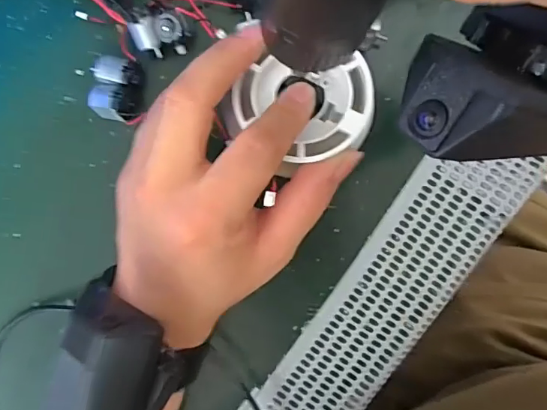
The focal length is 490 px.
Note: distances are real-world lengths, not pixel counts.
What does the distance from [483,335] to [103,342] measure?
9.66 inches

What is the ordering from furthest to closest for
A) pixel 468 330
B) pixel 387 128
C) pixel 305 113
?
1. pixel 468 330
2. pixel 387 128
3. pixel 305 113

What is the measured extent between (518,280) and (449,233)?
11.2cm

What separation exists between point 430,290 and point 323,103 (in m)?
0.133

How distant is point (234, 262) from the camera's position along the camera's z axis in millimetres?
187

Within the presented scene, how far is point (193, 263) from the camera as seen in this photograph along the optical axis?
0.589 ft

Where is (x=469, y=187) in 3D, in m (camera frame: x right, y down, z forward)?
(0.104, -0.011, 0.274)

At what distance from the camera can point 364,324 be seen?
28.2 cm

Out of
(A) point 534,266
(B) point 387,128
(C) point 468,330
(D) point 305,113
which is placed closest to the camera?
(D) point 305,113

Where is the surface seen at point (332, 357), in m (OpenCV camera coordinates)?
(0.031, 0.082, 0.284)

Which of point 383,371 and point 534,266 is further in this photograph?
point 534,266

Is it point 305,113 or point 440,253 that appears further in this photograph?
point 440,253

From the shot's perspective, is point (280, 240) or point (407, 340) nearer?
point (280, 240)

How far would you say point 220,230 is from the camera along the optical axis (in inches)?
6.81

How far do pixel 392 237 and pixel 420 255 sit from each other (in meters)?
0.017

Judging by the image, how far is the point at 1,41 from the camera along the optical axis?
0.266 meters

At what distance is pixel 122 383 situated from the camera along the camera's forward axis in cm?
17.4

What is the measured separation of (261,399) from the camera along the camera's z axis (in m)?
0.285

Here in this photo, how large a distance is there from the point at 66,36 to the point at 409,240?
0.751ft

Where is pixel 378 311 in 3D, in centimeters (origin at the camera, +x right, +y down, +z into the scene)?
(5.6, 5.7, 28.1)

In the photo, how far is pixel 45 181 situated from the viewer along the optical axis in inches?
13.89

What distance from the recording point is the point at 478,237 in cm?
27.4

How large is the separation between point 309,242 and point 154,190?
0.121 meters
